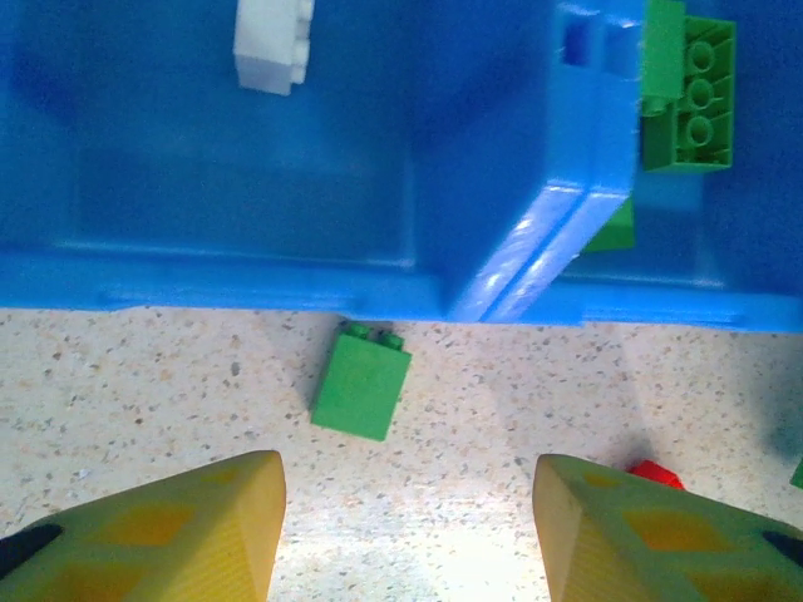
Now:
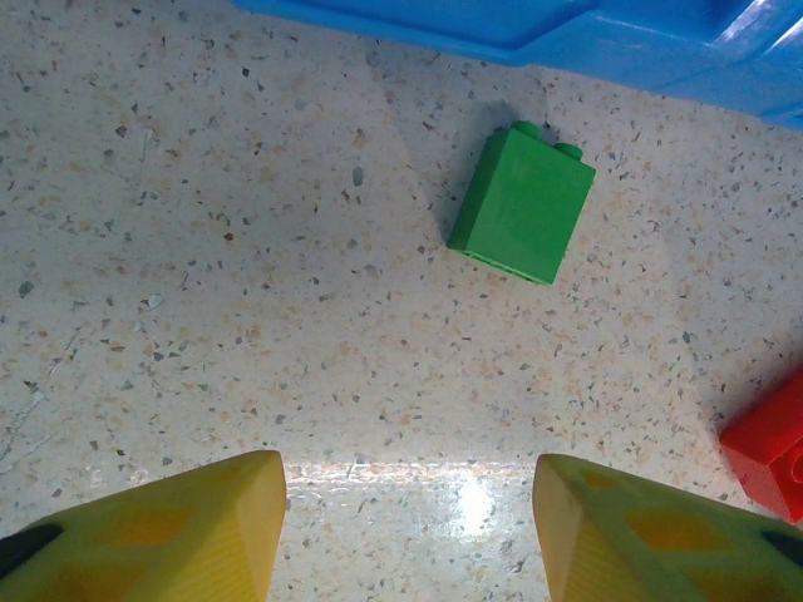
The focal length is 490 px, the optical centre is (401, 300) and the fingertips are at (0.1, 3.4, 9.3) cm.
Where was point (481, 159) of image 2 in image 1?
[330, 346]
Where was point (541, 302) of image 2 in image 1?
[390, 446]
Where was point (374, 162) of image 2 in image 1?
[247, 357]
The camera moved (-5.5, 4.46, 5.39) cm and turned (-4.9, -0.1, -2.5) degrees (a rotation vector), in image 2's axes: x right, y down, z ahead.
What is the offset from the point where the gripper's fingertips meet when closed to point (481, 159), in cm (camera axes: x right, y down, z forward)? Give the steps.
Match in image 1: (330, 346)
Lens distortion: small
With the camera's turn undone = (330, 346) rotated by (4.9, 0.1, 2.5) degrees = (330, 301)
Parallax in x = 330 - 481 = -151 px
Pixels from centre = 330 - 401 = -71 px
Depth = (focal length × move right - pixels from centre × move ahead) / parallax = (490 × (-5.5) - (-71) × 5.39) / (-151) = (-2695 - (-382.69)) / (-151) = -2312.31 / (-151) = 15.3 cm
Right of the camera = (x - centre x) × depth / focal length = (481 - 401) × 15.3 / 490 = 2.5 cm
Down from the camera = (y - centre y) × depth / focal length = (159 - 300) × 15.3 / 490 = -4.4 cm
Offset = (right, down, depth) - fingertips = (2.5, -4.4, 15.3) - (0.1, 3.4, 9.3) = (2.4, -7.8, 6.0) cm
Between the fingers? no
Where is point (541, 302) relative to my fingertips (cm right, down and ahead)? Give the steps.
Match in image 1: (390, 446)
Lens distortion: small
With the camera's turn undone = (390, 446) rotated by (4.9, 0.1, 2.5) degrees = (386, 401)
Parallax in x = 386 - 541 = -155 px
Pixels from centre = 386 - 401 = -15 px
Depth = (focal length × move right - pixels from centre × move ahead) / parallax = (490 × (-5.5) - (-15) × 5.39) / (-155) = (-2695 - (-80.85)) / (-155) = -2614.15 / (-155) = 16.9 cm
Right of the camera = (x - centre x) × depth / focal length = (541 - 401) × 16.9 / 490 = 4.8 cm
Down from the camera = (y - centre y) × depth / focal length = (302 - 300) × 16.9 / 490 = 0.1 cm
Offset = (right, down, depth) - fingertips = (4.8, 0.1, 16.9) - (0.1, 3.4, 9.3) = (4.7, -3.3, 7.6) cm
Between the fingers? no
